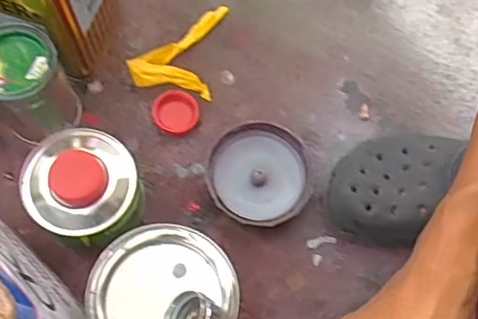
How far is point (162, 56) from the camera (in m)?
0.587
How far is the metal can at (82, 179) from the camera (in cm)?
52.3
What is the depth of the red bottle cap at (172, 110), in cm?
58.3
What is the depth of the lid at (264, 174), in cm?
56.0
